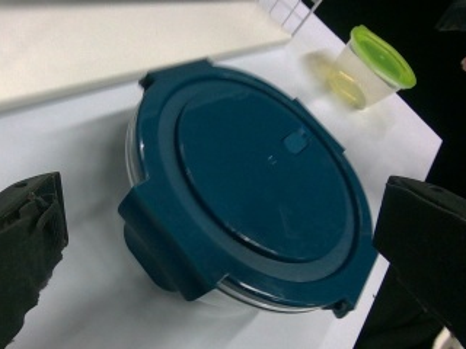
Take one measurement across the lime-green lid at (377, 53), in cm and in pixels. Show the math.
Physical size: about 10.1 cm
Opposite edges: (353, 29), (411, 87)
Size in pixels = sqrt((411 - 353)^2 + (87 - 29)^2) = 82 px
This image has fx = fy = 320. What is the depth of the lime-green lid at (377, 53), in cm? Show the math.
Distance = focal length * physical size / size in pixels = 320 * 10.1 / 82 = 39.4 cm
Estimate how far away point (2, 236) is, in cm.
6.1
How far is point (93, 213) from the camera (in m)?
0.185
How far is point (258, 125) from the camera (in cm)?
18.2
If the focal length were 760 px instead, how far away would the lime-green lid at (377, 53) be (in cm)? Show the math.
Distance = focal length * physical size / size in pixels = 760 * 10.1 / 82 = 93.6 cm
